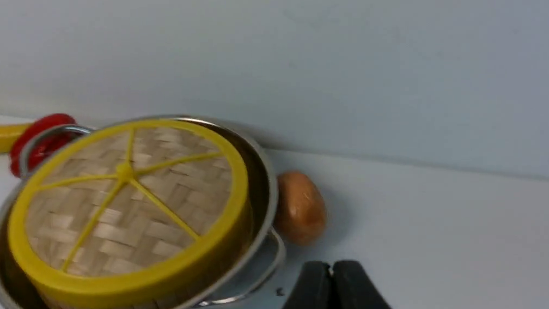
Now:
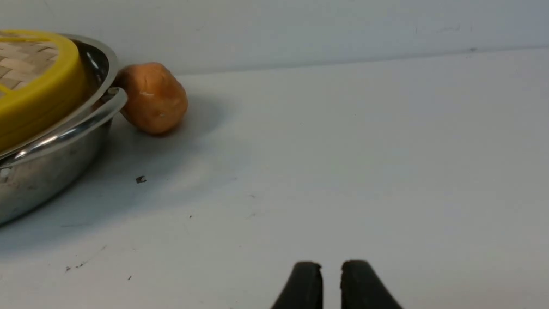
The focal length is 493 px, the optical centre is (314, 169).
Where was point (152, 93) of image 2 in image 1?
[299, 215]
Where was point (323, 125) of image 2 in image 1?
[442, 266]
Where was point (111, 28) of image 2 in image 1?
[266, 103]
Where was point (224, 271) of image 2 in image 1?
out of view
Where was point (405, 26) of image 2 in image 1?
[543, 158]
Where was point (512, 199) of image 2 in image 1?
out of view
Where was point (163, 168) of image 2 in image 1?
hidden
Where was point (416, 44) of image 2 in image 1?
out of view
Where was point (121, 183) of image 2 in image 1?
[265, 294]
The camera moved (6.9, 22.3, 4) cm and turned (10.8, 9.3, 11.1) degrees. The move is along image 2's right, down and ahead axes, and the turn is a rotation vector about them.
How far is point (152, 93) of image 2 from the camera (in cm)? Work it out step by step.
In image 1: (299, 215)
Lens distortion: small
With the camera's turn undone = (299, 215) rotated by (-10.8, -9.3, -11.1) degrees = (235, 323)
Parallax in y = 323 - 93 = 230 px
Pixels from centre = 323 - 169 = 154 px
Depth = (focal length * move down - pixels from centre * move ahead) / parallax = (493 * 22.3 - 154 * 4) / 230 = (10993.9 - 616) / 230 = 10377.9 / 230 = 45.1 cm
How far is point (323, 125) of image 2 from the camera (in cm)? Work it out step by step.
In image 1: (442, 266)
Lens distortion: small
With the camera's turn undone = (442, 266) rotated by (-10.8, -9.3, -11.1) degrees = (389, 342)
Parallax in y = 342 - 125 = 217 px
Pixels from centre = 342 - 169 = 173 px
Depth = (focal length * move down - pixels from centre * move ahead) / parallax = (493 * 22.3 - 173 * 4) / 217 = (10993.9 - 692) / 217 = 10301.9 / 217 = 47.5 cm
